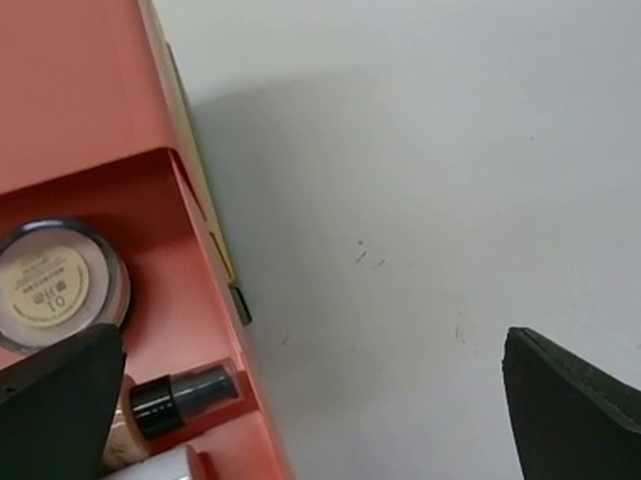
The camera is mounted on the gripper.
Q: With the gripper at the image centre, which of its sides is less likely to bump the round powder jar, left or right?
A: right
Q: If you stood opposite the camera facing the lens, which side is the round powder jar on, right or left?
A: right
